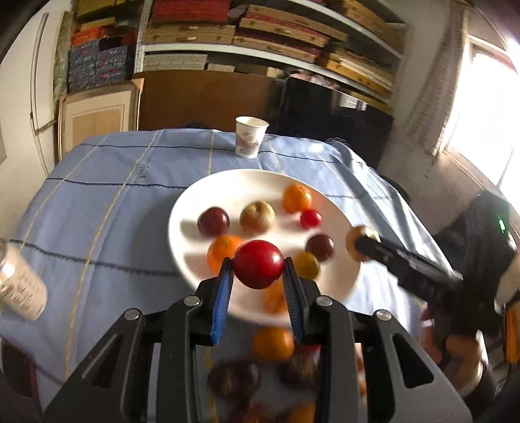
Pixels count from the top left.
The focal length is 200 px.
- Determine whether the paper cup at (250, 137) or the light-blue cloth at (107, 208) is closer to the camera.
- the light-blue cloth
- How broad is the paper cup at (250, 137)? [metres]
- approximately 0.063 metres
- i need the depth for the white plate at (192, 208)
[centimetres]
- approximately 26.3 centimetres
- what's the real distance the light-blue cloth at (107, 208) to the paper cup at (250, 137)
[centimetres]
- approximately 31.8 centimetres
